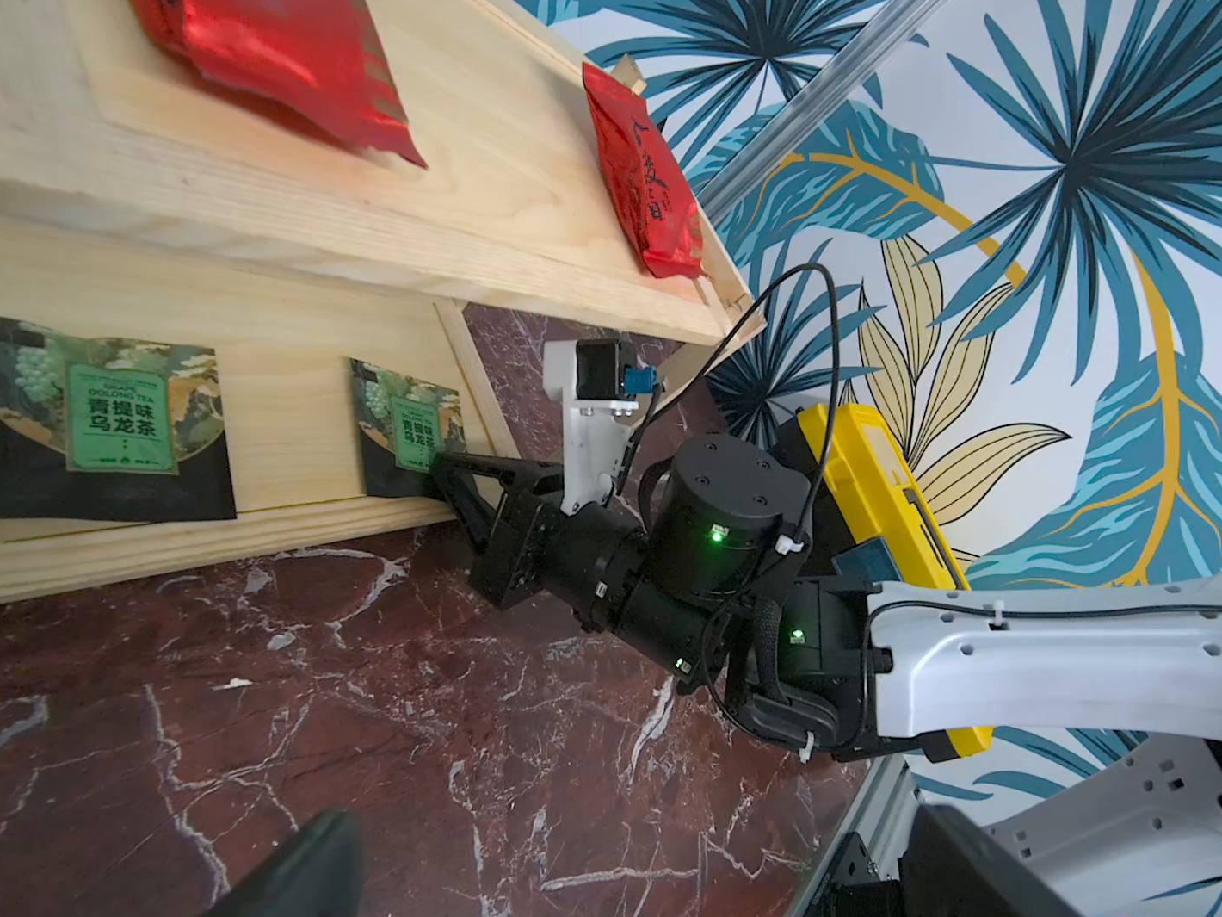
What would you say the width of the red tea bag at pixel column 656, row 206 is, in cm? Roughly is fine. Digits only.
4
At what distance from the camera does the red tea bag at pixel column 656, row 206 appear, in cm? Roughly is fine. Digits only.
27
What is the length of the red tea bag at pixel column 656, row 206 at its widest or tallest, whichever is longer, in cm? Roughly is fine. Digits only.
11
